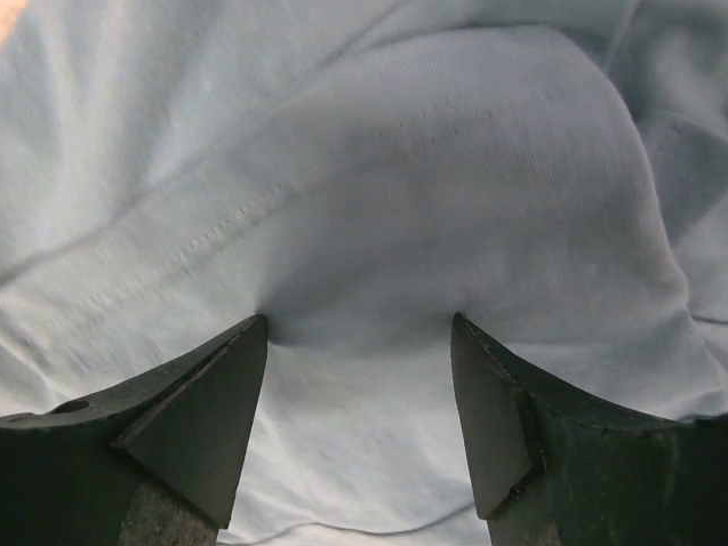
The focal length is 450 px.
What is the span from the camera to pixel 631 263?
136mm

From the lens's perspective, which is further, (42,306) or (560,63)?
(42,306)

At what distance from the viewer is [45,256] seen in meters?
0.15

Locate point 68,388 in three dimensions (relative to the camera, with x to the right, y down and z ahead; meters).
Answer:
(-0.116, 0.045, 0.177)

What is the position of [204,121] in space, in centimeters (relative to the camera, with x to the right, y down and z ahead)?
(-4.5, -4.2, 12.6)

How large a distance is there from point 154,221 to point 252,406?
0.212 feet

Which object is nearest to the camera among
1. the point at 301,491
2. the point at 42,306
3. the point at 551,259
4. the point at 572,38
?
the point at 572,38

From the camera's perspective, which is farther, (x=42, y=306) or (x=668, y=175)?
(x=42, y=306)

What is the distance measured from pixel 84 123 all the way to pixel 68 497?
0.11m

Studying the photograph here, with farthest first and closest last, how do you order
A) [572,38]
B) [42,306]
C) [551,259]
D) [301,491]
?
1. [301,491]
2. [42,306]
3. [551,259]
4. [572,38]

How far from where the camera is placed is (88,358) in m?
0.17

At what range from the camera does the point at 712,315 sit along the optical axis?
149 mm

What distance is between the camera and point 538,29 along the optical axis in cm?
11.4

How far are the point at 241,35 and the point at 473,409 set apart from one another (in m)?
0.11

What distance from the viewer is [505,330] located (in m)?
0.15

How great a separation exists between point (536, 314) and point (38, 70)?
16.1 cm

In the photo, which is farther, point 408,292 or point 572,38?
point 408,292

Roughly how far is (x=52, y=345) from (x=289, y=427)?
0.09 metres

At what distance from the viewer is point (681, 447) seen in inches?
1.62

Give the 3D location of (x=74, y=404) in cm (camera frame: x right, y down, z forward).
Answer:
(-5.0, 2.3, 7.9)

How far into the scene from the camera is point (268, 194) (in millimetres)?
132

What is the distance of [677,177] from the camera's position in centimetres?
12.7

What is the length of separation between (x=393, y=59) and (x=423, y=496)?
6.98 inches
